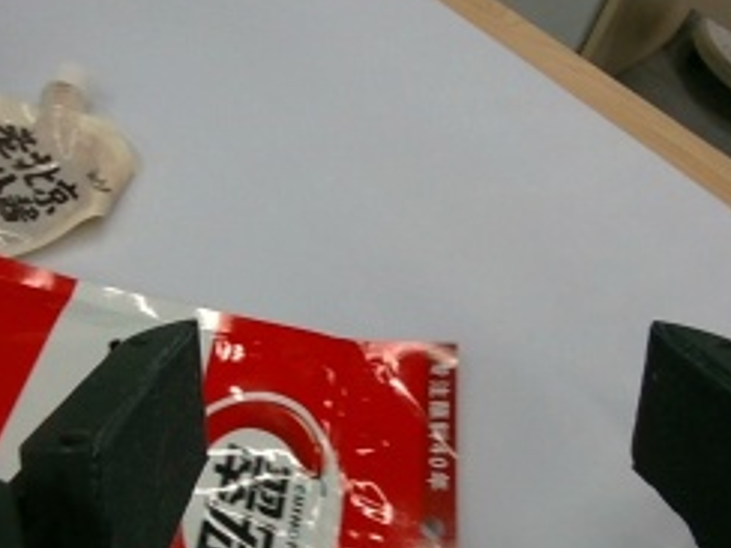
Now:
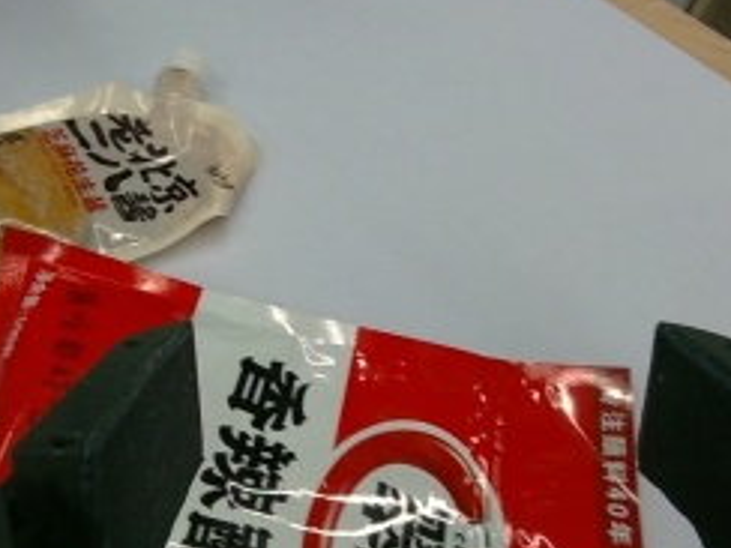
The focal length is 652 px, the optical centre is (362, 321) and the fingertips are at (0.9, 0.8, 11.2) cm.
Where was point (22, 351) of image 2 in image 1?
out of view
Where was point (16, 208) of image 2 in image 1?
out of view
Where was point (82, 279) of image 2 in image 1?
out of view
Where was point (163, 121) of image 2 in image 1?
[47, 131]
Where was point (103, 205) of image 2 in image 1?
out of view
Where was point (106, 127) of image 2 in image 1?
out of view
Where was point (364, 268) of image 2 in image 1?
[229, 260]
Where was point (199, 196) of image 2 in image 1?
[78, 198]
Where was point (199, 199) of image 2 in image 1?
[78, 202]
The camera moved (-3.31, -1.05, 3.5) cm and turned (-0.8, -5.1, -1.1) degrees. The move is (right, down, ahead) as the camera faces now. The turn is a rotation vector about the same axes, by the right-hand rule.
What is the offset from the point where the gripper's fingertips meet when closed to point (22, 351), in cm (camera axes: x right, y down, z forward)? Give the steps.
Same point in image 1: out of view, so can't triangulate
Depth by eye ≈ 19.1 cm
Right of the camera = (x - centre x) × depth / focal length = (22 - 362) × 19.1 / 652 = -10.0 cm
Down from the camera = (y - centre y) × depth / focal length = (351 - 321) × 19.1 / 652 = 0.9 cm
From the fingertips = (right, down, depth) - fingertips = (-10.0, 0.9, 19.1) - (0.9, 0.8, 11.2) = (-10.9, 0.1, 7.9) cm
Between the fingers? no
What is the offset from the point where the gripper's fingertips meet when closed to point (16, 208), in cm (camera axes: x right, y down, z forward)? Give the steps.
Same point in image 1: out of view, so can't triangulate
Depth by eye ≈ 22.9 cm
Right of the camera ≈ -12.3 cm
Down from the camera ≈ -4.0 cm
From the fingertips = (right, down, depth) - fingertips = (-12.3, -4.0, 22.9) - (0.9, 0.8, 11.2) = (-13.2, -4.8, 11.7) cm
Between the fingers? no
